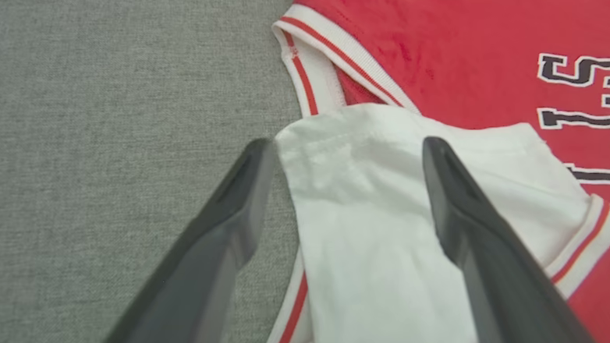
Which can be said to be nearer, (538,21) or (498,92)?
(498,92)

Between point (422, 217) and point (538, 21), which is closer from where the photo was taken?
point (422, 217)

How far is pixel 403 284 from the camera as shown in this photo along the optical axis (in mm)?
152

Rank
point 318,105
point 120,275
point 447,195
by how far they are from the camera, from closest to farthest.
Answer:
1. point 447,195
2. point 120,275
3. point 318,105

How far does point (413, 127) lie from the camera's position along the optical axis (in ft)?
0.522

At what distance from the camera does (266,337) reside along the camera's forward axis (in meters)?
0.152

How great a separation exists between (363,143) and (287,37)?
0.077 metres

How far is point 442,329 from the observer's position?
14.4 centimetres

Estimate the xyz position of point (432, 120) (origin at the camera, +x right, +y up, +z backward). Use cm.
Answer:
(6.1, 2.4, -17.6)

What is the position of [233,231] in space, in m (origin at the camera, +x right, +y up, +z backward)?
(-0.014, -0.012, -0.080)

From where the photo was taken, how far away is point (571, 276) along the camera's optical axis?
0.496ft

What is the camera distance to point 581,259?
0.500 feet

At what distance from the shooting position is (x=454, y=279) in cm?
15.1

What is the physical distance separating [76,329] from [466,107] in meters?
0.193

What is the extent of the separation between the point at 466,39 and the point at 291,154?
126 millimetres

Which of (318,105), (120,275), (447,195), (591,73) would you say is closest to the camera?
(447,195)

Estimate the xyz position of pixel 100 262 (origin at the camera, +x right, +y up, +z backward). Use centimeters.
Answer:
(-7.8, -3.4, -15.4)

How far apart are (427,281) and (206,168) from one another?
102 millimetres

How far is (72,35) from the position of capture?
0.187 meters

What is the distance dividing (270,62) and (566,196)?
0.152m

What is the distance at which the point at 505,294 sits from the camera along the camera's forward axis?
6.4cm

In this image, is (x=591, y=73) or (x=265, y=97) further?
(x=591, y=73)

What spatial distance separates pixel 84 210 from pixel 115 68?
0.068 m
